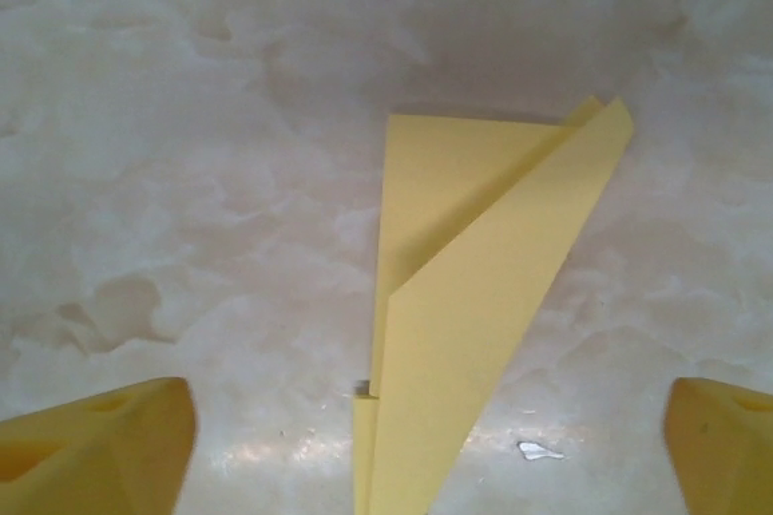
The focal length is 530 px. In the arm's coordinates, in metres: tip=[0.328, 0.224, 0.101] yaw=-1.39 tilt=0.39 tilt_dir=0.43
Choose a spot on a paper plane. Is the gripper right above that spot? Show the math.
Paper plane: at (468, 308)
Where the gripper would land: (454, 291)
Offset right in the picture ~ 0.005 m
Offset up in the picture ~ -0.006 m
Picture right, in the arm's axes = (cos(yaw), sin(yaw)) = (cos(-1.39), sin(-1.39)) = (0.180, -0.984)
Picture up, in the arm's axes = (-sin(yaw), cos(yaw)) = (0.984, 0.180)
Move = offset right * picture right + offset up * picture up = 0.005 * (0.180, -0.984) + (-0.006) * (0.984, 0.180) = (-0.005, -0.006) m
Target = tip + move = (0.328, 0.224) + (-0.005, -0.006) = (0.323, 0.218) m
Length of the move = sqrt((-0.005)**2 + (-0.006)**2) = 0.008 m
Lined up (within 0.02 m)? 0.008 < 0.02, so yes
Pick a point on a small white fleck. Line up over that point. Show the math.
Small white fleck: at (539, 452)
Where the gripper would land: (454, 291)
Offset right in the picture ~ 0.031 m
Offset up in the picture ~ -0.060 m
Picture right, in the arm's axes = (cos(yaw), sin(yaw)) = (cos(-1.39), sin(-1.39)) = (0.180, -0.984)
Picture up, in the arm's axes = (-sin(yaw), cos(yaw)) = (0.984, 0.180)
Move = offset right * picture right + offset up * picture up = 0.031 * (0.180, -0.984) + (-0.060) * (0.984, 0.180) = (-0.053, -0.041) m
Target = tip + move = (0.328, 0.224) + (-0.053, -0.041) = (0.275, 0.183) m
Length of the move = sqrt((-0.053)**2 + (-0.041)**2) = 0.067 m
Lined up before the move (within 0.02 m)? 0.067 >= 0.02, so no
